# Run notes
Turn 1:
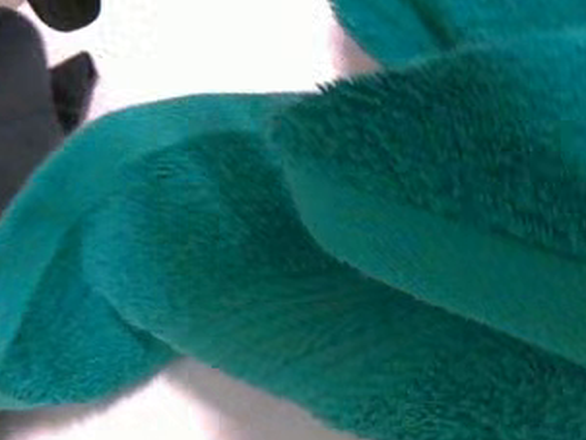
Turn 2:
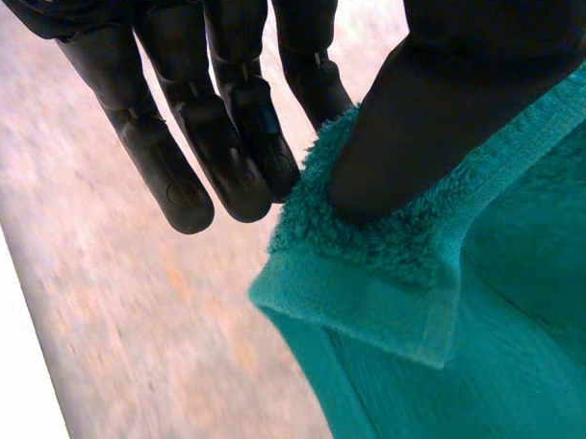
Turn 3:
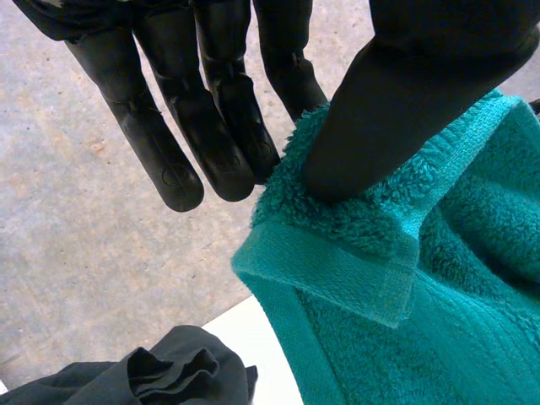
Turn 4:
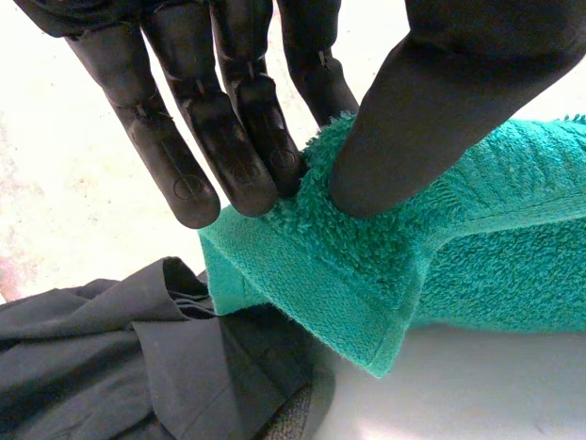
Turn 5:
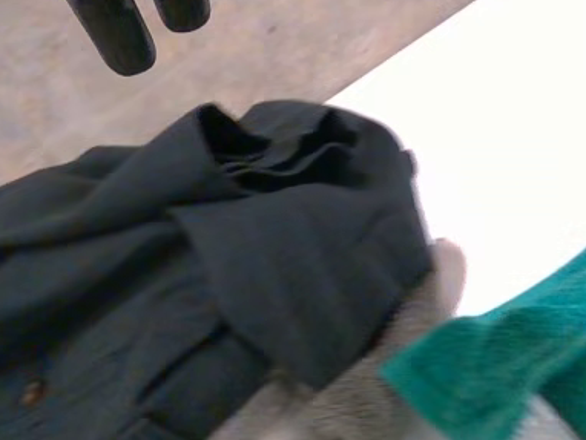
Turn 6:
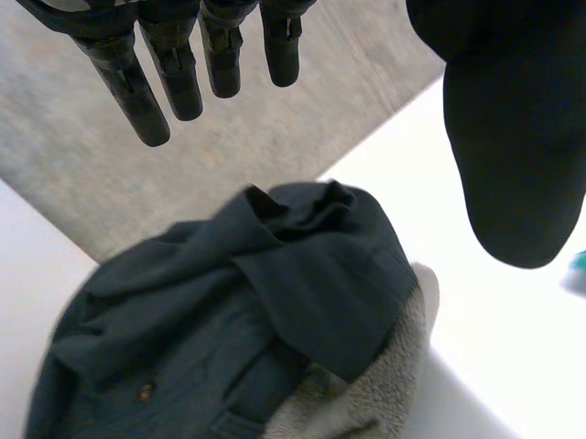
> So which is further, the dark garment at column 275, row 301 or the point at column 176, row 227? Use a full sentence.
Measured from the camera, the farther of the dark garment at column 275, row 301 and the point at column 176, row 227 is the point at column 176, row 227.
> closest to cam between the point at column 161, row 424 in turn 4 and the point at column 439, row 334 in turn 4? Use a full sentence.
Of the point at column 161, row 424 in turn 4 and the point at column 439, row 334 in turn 4, the shallower in depth is the point at column 161, row 424 in turn 4.
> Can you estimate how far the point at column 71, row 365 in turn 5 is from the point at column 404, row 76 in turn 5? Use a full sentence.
Going straight from the point at column 404, row 76 in turn 5 to the point at column 71, row 365 in turn 5 covers 43.1 cm.
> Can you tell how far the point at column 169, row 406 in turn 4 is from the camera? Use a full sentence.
The camera sees the point at column 169, row 406 in turn 4 at a depth of 23.0 cm.
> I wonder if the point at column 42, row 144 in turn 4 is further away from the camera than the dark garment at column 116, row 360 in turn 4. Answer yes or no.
yes
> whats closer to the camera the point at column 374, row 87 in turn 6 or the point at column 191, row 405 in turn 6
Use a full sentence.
When the point at column 374, row 87 in turn 6 and the point at column 191, row 405 in turn 6 are compared by distance to the camera, the closer is the point at column 191, row 405 in turn 6.
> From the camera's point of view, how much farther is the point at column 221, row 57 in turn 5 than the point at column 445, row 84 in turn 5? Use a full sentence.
The distance from the camera to the point at column 221, row 57 in turn 5 exceeds that to the point at column 445, row 84 in turn 5 by 12.1 cm.
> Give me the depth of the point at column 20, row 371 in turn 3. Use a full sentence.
Measured from the camera, the point at column 20, row 371 in turn 3 is 57.6 cm away.
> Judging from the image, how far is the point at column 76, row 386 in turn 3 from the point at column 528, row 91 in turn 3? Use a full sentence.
Between the point at column 76, row 386 in turn 3 and the point at column 528, row 91 in turn 3, the distance is 130.3 cm.
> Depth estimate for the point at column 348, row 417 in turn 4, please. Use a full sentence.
The range from the camera to the point at column 348, row 417 in turn 4 is 25.3 cm.
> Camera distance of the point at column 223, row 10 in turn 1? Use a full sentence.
The z-distance from the camera to the point at column 223, row 10 in turn 1 is 40.1 cm.
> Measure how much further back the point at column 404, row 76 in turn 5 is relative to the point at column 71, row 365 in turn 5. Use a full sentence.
Measured from the camera, the point at column 404, row 76 in turn 5 sits behind the point at column 71, row 365 in turn 5 by 29.6 cm.
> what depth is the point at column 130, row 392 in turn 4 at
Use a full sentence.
The distance between the lens and the point at column 130, row 392 in turn 4 is 24.3 cm.
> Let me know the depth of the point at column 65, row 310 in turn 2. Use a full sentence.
The point at column 65, row 310 in turn 2 is at a depth of 57.5 cm.
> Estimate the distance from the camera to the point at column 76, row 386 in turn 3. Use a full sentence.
The distance from the camera to the point at column 76, row 386 in turn 3 comes out to 32.9 cm.
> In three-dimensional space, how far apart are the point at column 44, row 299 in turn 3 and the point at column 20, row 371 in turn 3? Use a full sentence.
In the real scene, the point at column 44, row 299 in turn 3 and the point at column 20, row 371 in turn 3 are separated by 12.9 cm, point to point.
